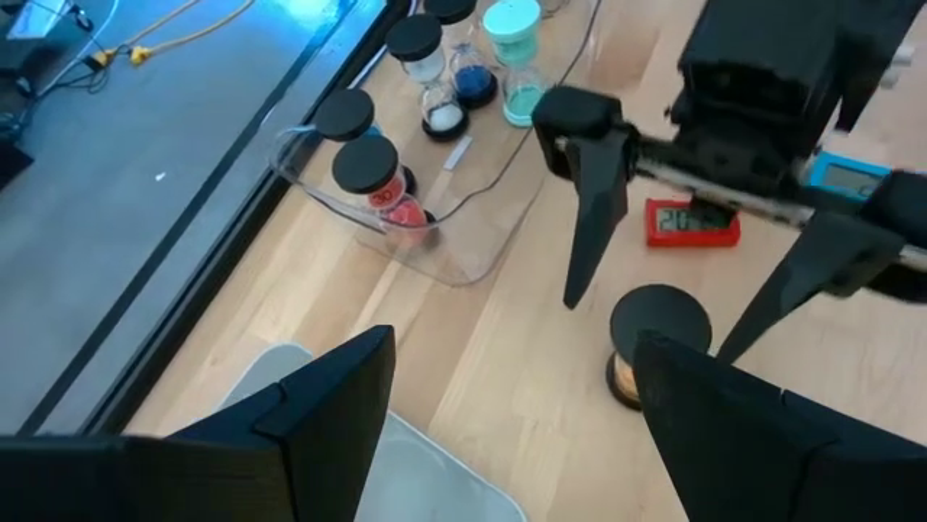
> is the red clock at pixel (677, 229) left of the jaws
No.
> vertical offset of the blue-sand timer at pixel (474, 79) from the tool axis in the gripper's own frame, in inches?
2.8 inches up.
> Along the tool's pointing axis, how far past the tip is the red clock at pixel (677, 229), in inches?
9.2 inches.
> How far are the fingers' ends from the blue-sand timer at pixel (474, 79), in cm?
38.9 centimeters.
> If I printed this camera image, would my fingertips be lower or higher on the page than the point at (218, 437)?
Higher.
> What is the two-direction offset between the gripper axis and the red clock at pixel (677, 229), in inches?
5.6 inches right, 1.4 inches down.
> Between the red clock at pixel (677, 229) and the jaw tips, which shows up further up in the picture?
The red clock at pixel (677, 229).
